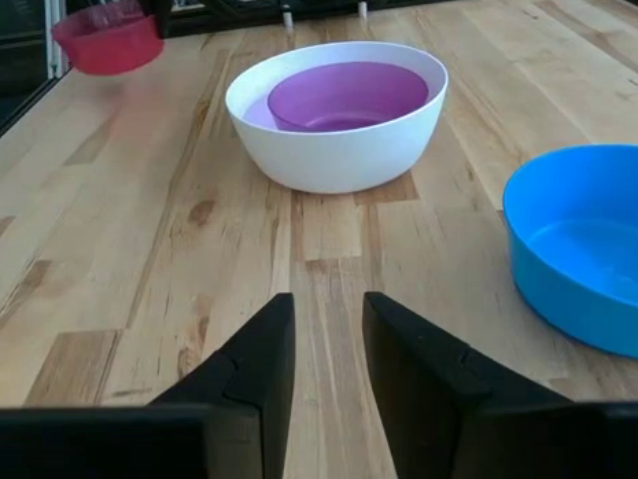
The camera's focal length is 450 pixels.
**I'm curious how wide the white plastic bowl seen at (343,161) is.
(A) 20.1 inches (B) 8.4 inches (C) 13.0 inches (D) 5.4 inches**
(D) 5.4 inches

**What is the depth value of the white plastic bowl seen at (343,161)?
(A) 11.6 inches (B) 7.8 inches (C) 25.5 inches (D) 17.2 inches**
(A) 11.6 inches

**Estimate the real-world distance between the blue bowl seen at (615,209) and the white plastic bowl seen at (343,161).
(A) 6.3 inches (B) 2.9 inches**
(A) 6.3 inches

